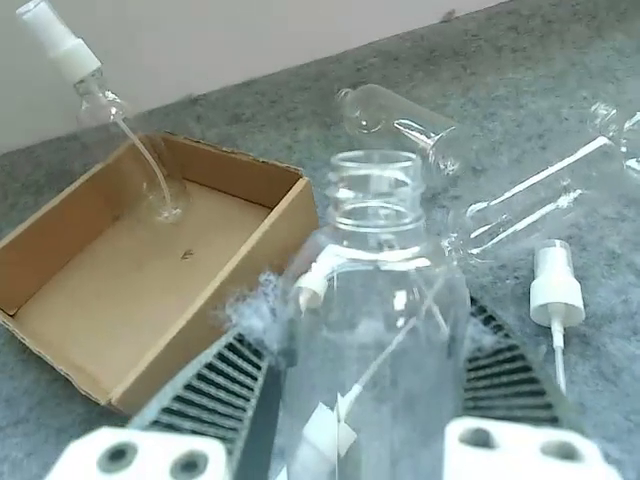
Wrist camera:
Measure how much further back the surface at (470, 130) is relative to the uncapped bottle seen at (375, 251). Roughly 22.2cm.
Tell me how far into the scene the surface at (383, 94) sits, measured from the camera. Roughly 32.7cm.
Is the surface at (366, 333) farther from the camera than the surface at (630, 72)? No.
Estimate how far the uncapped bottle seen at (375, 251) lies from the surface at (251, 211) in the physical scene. Roughly 21.4cm.
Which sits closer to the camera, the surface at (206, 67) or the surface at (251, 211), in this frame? The surface at (251, 211).
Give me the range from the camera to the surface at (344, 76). Roughly 40.7cm.
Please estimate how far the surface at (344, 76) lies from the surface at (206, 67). Roughly 12.8cm.
